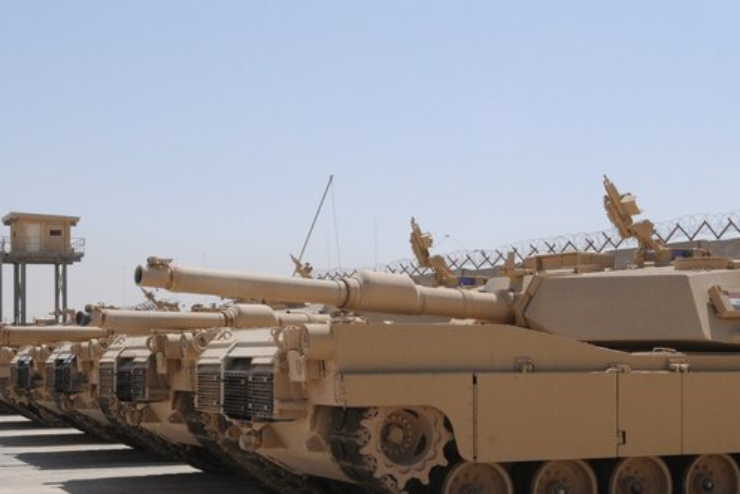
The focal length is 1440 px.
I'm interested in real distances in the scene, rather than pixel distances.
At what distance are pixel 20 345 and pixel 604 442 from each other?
24.3 metres

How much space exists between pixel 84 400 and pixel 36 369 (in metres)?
5.16

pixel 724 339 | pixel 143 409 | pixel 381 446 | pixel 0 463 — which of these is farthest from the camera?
pixel 0 463

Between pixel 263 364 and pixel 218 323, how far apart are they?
789 cm

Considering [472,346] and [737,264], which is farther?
[737,264]

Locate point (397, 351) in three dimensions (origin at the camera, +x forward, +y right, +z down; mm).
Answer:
(13578, 260, 985)

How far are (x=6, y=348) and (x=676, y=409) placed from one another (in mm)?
23747

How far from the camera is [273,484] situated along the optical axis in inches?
667

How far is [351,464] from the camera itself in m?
13.5

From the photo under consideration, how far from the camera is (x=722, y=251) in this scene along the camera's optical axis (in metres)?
31.0

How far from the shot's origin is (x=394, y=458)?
44.5ft

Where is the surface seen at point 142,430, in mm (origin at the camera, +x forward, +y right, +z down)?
(22897, -3574, 2892)

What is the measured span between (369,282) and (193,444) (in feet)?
22.1

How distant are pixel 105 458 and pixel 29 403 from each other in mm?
8217

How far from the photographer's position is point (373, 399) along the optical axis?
1323 centimetres

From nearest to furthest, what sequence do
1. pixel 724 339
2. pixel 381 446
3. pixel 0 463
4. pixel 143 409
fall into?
1. pixel 381 446
2. pixel 724 339
3. pixel 143 409
4. pixel 0 463

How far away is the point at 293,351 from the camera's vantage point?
1374 cm

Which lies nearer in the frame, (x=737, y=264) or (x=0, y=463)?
(x=737, y=264)

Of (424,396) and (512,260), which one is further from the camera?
(512,260)

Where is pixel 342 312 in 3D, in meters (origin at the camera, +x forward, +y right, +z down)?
(15.48, -0.29, 0.70)

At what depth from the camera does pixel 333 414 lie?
45.6 ft

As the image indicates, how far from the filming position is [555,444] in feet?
45.7

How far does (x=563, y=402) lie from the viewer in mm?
14004
